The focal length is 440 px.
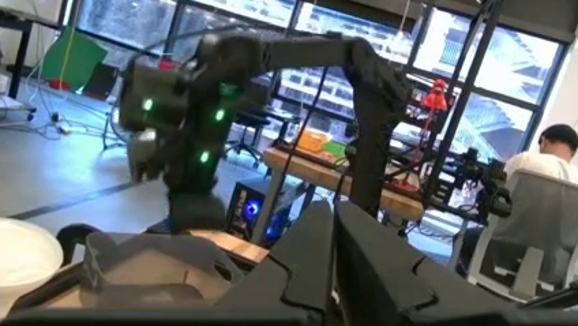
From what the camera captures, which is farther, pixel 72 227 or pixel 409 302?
pixel 72 227

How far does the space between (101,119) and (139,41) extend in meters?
1.050

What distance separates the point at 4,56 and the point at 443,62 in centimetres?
421.4

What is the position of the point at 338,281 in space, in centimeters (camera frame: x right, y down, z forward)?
(1.1, 2.6, 9.7)

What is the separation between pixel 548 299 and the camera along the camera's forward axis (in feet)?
2.171

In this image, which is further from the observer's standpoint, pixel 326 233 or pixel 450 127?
pixel 450 127

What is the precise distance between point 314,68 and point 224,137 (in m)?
0.151

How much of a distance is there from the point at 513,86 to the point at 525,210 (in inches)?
111.69

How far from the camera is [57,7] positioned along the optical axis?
3857mm

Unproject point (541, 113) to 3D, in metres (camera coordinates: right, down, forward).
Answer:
(2.457, -0.477, 4.218)

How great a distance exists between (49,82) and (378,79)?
16.804 feet

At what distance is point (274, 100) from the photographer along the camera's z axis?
4645 millimetres

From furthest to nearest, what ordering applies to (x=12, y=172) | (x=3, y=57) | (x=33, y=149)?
(x=3, y=57), (x=33, y=149), (x=12, y=172)

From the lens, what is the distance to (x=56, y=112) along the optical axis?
4.487 meters

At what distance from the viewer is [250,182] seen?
2.757m

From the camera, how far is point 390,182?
2066 millimetres

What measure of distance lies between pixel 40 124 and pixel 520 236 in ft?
13.251

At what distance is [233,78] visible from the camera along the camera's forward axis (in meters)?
0.516

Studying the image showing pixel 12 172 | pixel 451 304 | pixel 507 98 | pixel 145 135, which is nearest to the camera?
pixel 451 304

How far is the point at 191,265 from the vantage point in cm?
72.0

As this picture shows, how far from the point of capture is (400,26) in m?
4.540

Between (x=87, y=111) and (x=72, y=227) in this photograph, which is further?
(x=87, y=111)

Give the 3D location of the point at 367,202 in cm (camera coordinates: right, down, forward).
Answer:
(12.2, 6.1, 69.1)
